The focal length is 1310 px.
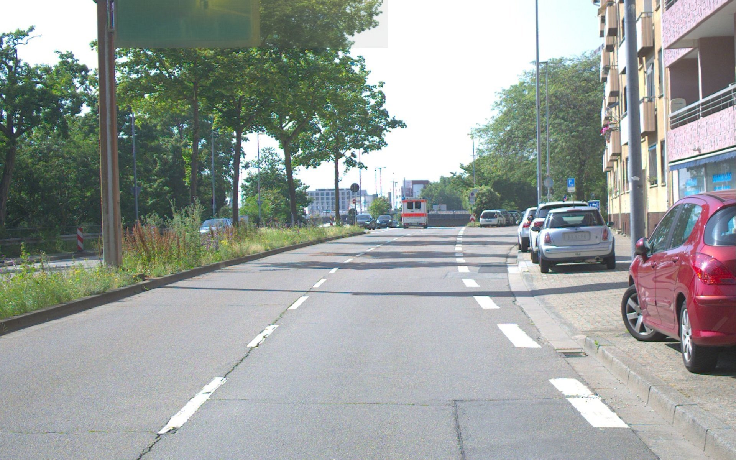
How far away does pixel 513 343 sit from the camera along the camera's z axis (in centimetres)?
1544

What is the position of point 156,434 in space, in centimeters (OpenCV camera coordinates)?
(-146, 146, 921)

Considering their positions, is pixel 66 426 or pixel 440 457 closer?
pixel 440 457

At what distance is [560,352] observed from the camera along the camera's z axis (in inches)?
568

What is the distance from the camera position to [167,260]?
30.3 meters

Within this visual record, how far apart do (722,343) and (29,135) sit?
54901mm

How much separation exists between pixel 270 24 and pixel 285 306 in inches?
308

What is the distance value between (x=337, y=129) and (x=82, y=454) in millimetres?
69524

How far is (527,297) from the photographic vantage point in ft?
77.7

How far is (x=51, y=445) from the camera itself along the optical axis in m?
8.79

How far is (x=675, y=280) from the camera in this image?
450 inches

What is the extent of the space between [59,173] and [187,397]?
58.0 meters

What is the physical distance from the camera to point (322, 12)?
1068 inches

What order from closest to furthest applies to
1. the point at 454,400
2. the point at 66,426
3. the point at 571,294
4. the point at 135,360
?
the point at 66,426
the point at 454,400
the point at 135,360
the point at 571,294

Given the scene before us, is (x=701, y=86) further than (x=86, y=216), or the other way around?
(x=86, y=216)

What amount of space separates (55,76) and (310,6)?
118 feet

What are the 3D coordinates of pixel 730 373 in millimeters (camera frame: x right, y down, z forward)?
(3080, 1248, 11100)

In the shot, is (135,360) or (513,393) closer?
(513,393)

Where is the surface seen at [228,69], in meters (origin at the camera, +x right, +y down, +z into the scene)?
(-4.19, -4.74, 40.14)

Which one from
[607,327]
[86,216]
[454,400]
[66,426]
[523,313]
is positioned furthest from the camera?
[86,216]

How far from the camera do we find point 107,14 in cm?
2788

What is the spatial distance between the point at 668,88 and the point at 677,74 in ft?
19.6

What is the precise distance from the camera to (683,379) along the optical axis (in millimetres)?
10878
